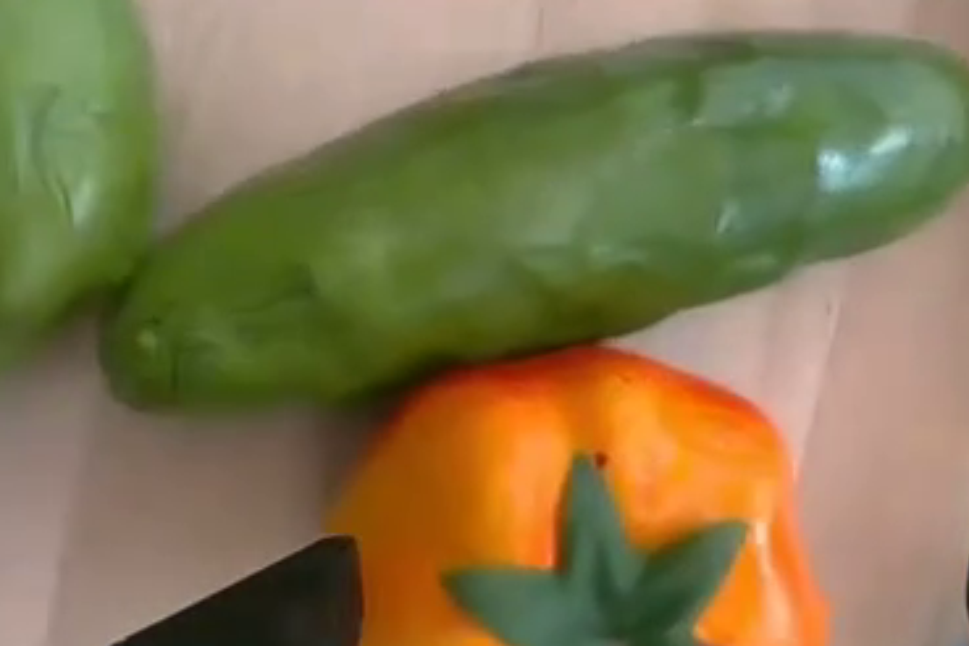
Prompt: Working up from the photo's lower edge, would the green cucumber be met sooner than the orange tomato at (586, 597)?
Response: no

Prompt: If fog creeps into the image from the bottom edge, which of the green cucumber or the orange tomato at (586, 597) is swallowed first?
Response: the orange tomato

